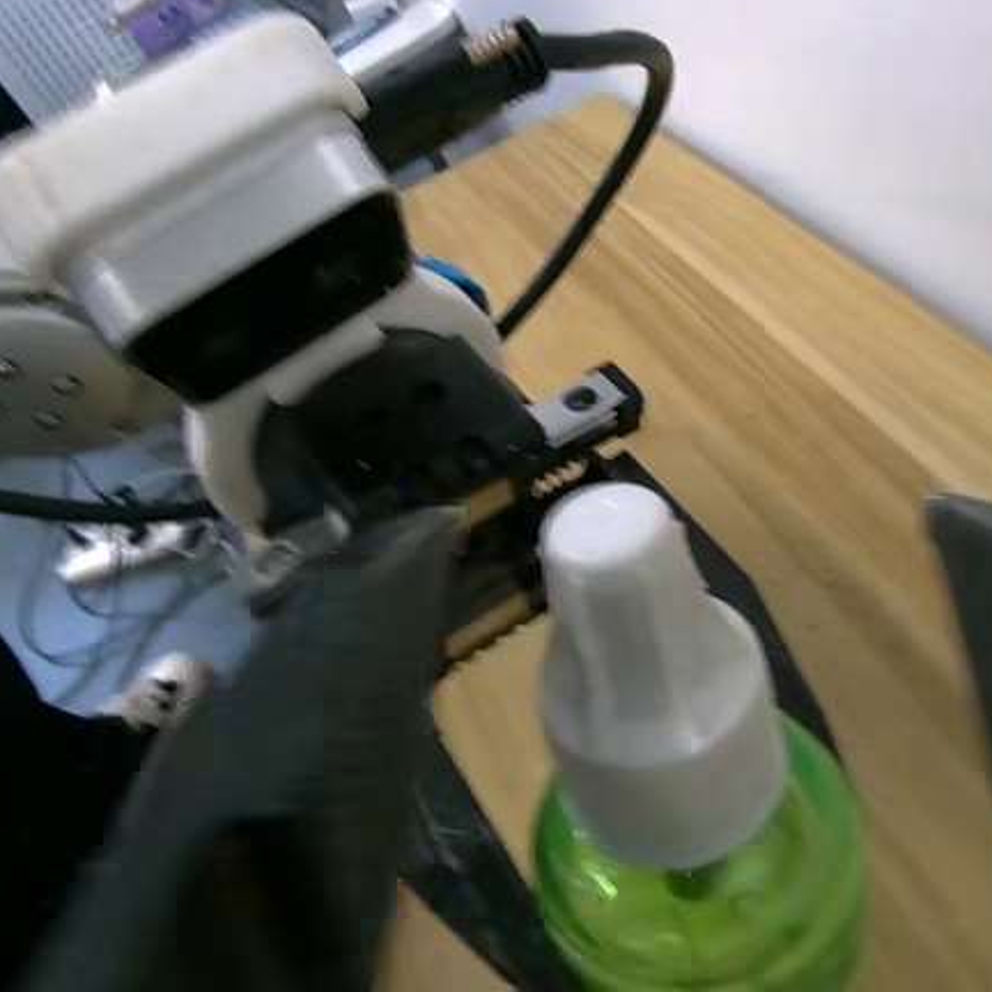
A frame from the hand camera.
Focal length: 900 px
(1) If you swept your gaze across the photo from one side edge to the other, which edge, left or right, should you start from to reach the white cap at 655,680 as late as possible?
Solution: left
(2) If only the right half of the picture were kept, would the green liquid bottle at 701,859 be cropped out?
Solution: no
